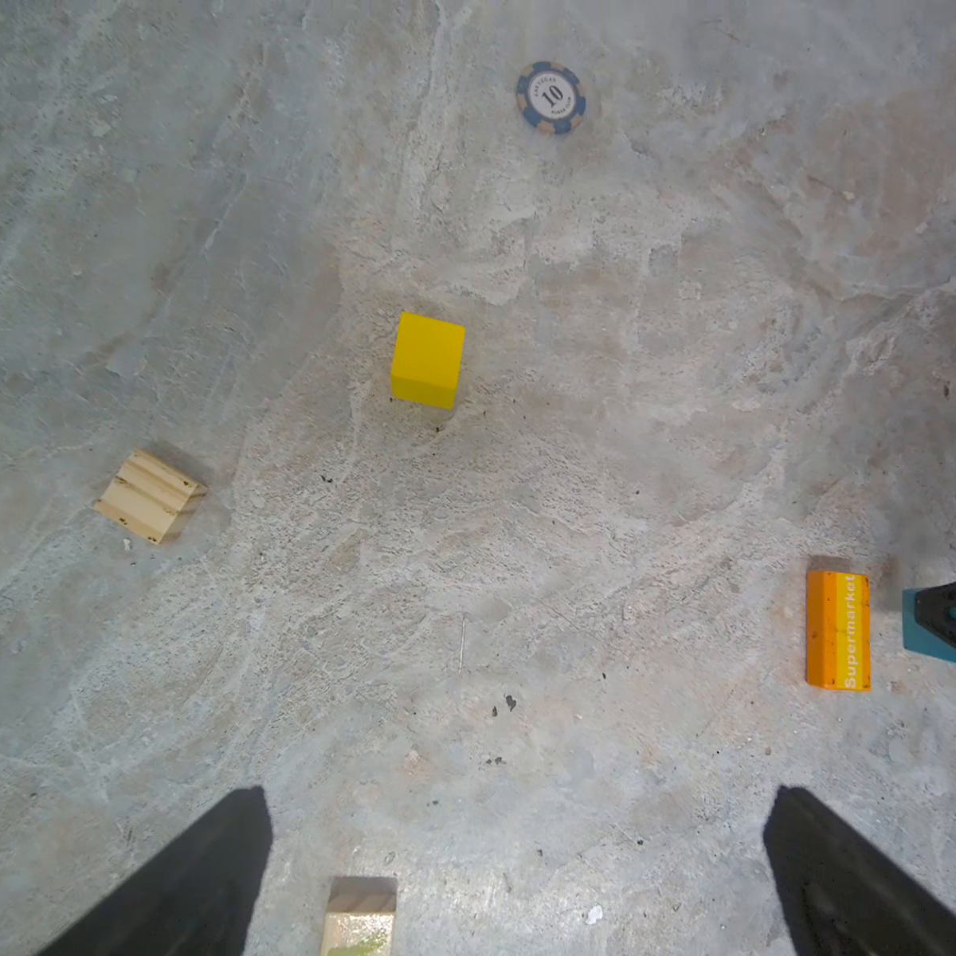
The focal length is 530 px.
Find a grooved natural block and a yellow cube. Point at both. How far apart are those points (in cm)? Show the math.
Grooved natural block: at (149, 495), depth ≈ 23.2 cm
Yellow cube: at (428, 359), depth ≈ 24.6 cm
Gap in the image plane ≈ 13.1 cm
Depth gap = 24.6 - 23.2 = 1.4 cm
Total distance = sqrt(gap in the image plane^2 + depth gap^2) = sqrt(13.1^2 + 1.4^2) = 13.2 cm
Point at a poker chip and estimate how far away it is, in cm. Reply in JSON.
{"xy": [551, 96], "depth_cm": 30.6}
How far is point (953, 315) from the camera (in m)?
0.34
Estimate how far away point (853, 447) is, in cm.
31.8
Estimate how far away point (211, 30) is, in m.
0.28
